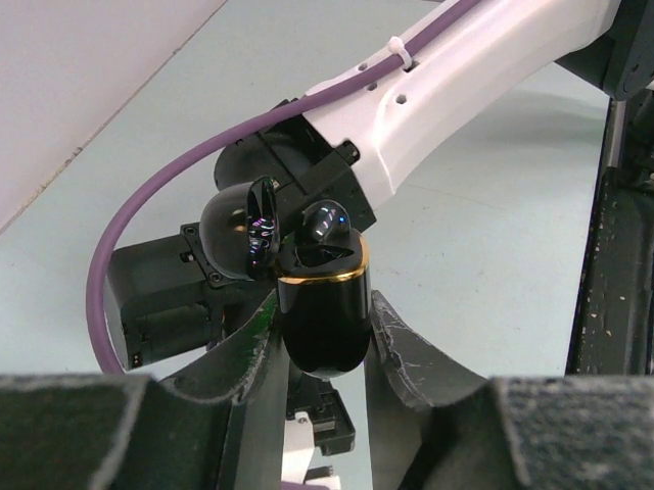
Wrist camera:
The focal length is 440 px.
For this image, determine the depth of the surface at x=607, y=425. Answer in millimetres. 31 millimetres
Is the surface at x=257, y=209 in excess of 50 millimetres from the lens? yes
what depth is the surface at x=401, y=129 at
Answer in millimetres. 227 millimetres
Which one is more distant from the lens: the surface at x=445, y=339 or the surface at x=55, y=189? the surface at x=55, y=189
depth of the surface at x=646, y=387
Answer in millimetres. 33 millimetres
